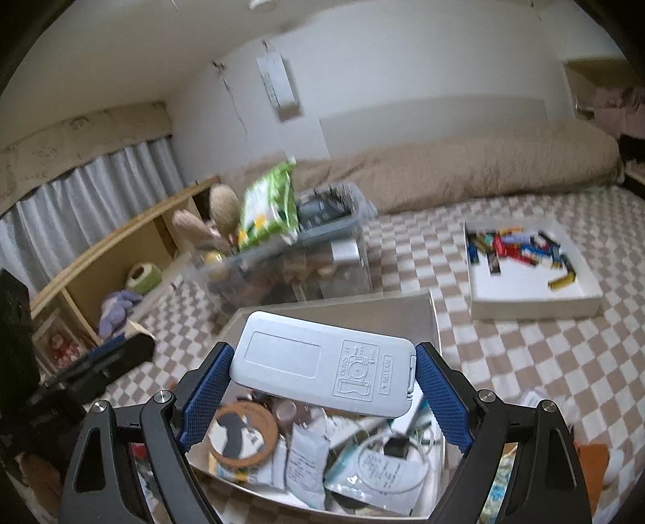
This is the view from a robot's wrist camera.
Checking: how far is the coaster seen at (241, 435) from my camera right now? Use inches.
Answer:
About 9.7 in from the camera.
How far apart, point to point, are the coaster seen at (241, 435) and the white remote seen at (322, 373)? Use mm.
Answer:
I'd say 236 mm.
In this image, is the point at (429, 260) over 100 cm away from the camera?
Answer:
no
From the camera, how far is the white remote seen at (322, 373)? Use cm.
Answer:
Maybe 9.9 cm.
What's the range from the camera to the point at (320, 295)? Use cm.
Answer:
It's roughly 47.9 cm from the lens.
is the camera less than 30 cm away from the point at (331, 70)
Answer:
no
